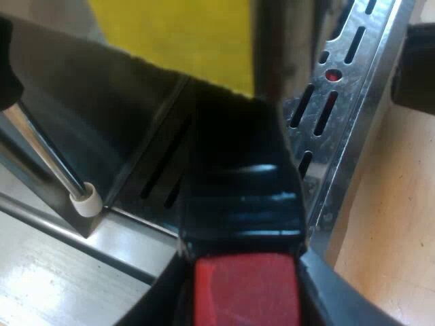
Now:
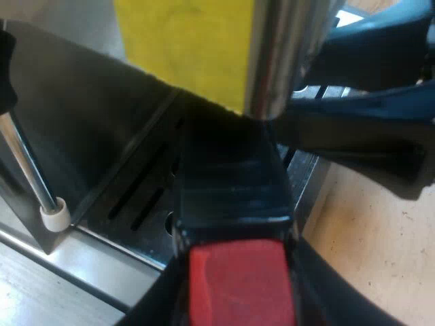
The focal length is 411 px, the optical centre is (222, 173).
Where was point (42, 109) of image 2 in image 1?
[55, 93]
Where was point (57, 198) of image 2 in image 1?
[85, 184]
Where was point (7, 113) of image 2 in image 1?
[15, 104]
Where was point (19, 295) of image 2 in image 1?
[62, 281]
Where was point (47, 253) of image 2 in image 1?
[85, 237]
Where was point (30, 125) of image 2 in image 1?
[45, 112]
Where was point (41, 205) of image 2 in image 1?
[70, 192]
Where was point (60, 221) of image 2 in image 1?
[92, 206]
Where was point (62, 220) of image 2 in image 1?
[93, 204]
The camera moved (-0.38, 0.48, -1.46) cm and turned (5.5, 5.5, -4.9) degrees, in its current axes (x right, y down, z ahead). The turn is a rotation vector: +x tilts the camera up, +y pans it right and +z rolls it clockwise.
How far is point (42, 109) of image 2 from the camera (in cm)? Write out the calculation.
Match in image 1: (55, 93)
Lens distortion: small
Corrected for the turn = (55, 93) rotated by (-5.5, -5.5, 4.9) degrees = (16, 115)
Parallax in x = 16 - 42 = -26 px
Pixels from centre = 16 - 222 = -206 px
Depth = (focal length × move right - pixels from centre × move ahead) / parallax = (411 × (-0.38) - (-206) × (-1.46)) / (-26) = (-156.18 - 300.76) / (-26) = -456.94 / (-26) = 17.6 cm
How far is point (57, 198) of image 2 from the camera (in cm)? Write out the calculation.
Match in image 1: (85, 184)
Lens distortion: small
Corrected for the turn = (85, 184) rotated by (-5.5, -5.5, 4.9) degrees = (36, 211)
Parallax in x = 36 - 57 = -21 px
Pixels from centre = 36 - 222 = -186 px
Depth = (focal length × move right - pixels from centre × move ahead) / parallax = (411 × (-0.38) - (-186) × (-1.46)) / (-21) = (-156.18 - 271.56) / (-21) = -427.74 / (-21) = 20.4 cm
